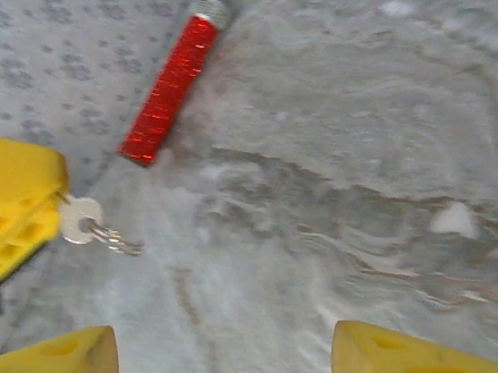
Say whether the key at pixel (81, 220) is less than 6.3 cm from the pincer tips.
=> no
